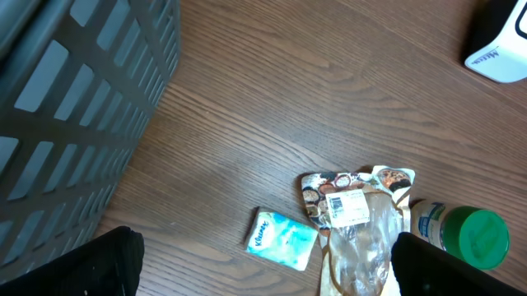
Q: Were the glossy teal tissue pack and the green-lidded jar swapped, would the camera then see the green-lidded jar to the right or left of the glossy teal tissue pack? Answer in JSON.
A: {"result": "left"}
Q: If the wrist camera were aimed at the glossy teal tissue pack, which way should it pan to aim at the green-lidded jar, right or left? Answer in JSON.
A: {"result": "right"}
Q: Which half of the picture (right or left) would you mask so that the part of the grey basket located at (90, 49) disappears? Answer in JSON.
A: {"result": "left"}
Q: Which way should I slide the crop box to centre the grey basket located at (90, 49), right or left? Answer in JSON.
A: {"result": "left"}
